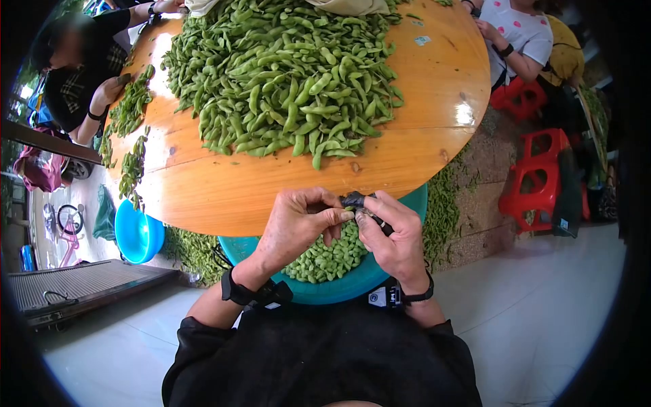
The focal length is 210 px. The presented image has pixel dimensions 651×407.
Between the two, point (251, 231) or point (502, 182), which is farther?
point (502, 182)

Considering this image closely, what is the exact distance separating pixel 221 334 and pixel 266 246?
161mm

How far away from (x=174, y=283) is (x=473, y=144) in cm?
211.7

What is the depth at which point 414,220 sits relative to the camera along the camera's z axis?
0.695ft

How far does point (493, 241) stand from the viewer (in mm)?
1031

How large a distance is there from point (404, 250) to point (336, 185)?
0.138 metres

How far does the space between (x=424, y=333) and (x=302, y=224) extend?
0.249m

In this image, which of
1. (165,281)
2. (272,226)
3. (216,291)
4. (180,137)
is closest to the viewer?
(272,226)

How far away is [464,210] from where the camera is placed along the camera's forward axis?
1045mm

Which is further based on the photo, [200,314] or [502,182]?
[502,182]

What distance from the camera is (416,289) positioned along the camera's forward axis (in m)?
0.234

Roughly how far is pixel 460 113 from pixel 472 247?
1182mm

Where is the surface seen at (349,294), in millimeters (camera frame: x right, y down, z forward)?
(57, 165, 303)

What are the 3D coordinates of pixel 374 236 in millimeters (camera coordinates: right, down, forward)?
(67, 50, 224)

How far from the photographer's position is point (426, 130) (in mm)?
301

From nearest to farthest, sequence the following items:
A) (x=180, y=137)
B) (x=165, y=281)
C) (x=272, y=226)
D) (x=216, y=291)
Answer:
(x=272, y=226) < (x=216, y=291) < (x=180, y=137) < (x=165, y=281)

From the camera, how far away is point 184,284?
39.21 inches

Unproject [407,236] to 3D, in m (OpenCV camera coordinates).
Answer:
(0.105, 0.050, 0.214)

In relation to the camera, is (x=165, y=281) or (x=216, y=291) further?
(x=165, y=281)

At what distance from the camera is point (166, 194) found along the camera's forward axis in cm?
31.3

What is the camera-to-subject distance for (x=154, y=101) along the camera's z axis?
334 mm

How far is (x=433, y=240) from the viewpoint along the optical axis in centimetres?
101.5

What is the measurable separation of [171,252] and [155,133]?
3.454 ft
